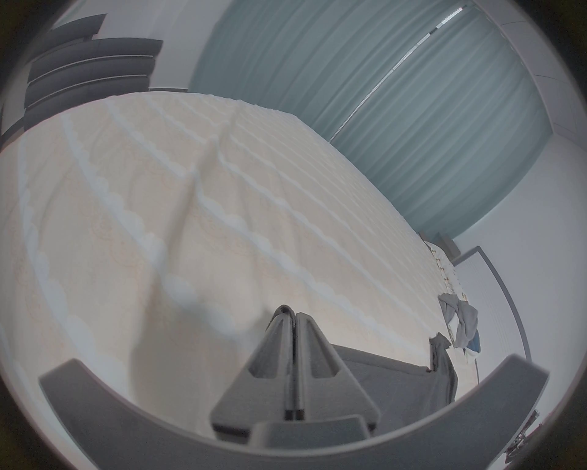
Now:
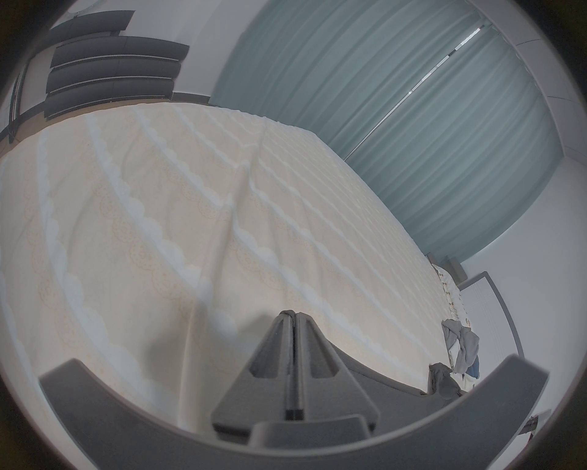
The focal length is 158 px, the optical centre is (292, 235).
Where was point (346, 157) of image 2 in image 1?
[330, 138]
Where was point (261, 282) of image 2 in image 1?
[227, 248]
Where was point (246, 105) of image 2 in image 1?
[225, 94]
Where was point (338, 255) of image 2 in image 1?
[320, 225]
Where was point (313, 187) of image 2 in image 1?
[291, 162]
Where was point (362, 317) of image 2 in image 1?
[349, 287]
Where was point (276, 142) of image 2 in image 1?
[252, 122]
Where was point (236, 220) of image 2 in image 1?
[202, 189]
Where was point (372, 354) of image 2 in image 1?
[364, 327]
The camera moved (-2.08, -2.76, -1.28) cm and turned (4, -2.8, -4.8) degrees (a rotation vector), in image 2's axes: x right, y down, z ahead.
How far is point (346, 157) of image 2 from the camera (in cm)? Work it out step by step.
Same point in image 1: (330, 138)
Lens distortion: too large to triangulate
Depth ≈ 123.4 cm
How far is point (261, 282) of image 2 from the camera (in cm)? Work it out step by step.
Same point in image 1: (227, 248)
Lens distortion: small
Without the rotation = (227, 248) rotated by (-4, 2.8, 4.8) degrees = (234, 254)
Disparity in y = 254 − 282 = -28 px
Pixels from centre = 254 − 235 = 19 px
Depth = (focal length × move down − pixels from centre × move ahead) / disparity = (158 × (-2.76) − 19 × (-1.28)) / (-28) = (-436.08 − (-24.32)) / (-28) = -411.76 / (-28) = 14.7 cm
